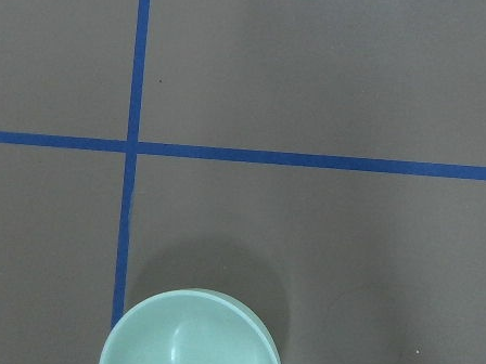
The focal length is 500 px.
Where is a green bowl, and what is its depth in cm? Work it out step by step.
Pixel: (189, 337)
Endpoints: (109, 338), (271, 338)
Apparent size = 271 − 109 = 162 px
Physical size ≈ 11.8 cm
Depth = focal length × physical size / apparent size = 500 × 11.8 / 162 = 36.4 cm
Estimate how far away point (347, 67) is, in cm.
39.3
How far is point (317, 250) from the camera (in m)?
0.392
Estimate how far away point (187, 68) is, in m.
0.414
